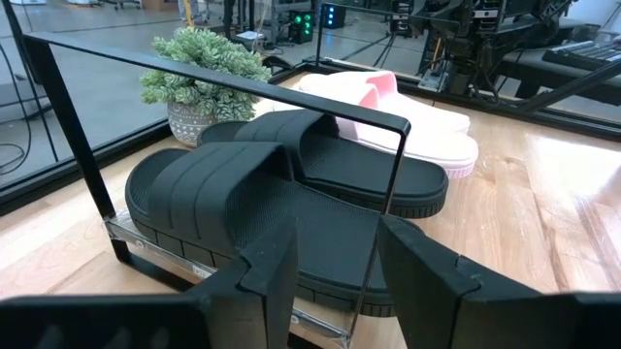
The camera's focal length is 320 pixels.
Q: Compute the depth of pixel column 123, row 177 in camera coordinates. A rough figure will do.
A: Looks like 36 cm.
Q: depth of the black slides at column 290, row 184
A rough figure will do.
A: Its depth is about 25 cm.
Q: Pixel column 118, row 273 and pixel column 264, row 273: which one is nearer to the camera?
A: I'd say pixel column 264, row 273.
Q: What's the range from the camera to pixel column 206, row 93? A rough figure will do.
A: It's roughly 36 cm from the lens.
Q: checking depth order, pixel column 242, row 21 or pixel column 351, row 299 nearer the camera?
A: Closer: pixel column 351, row 299
Q: depth of pixel column 474, row 70
A rough figure will do.
A: That's 67 cm.
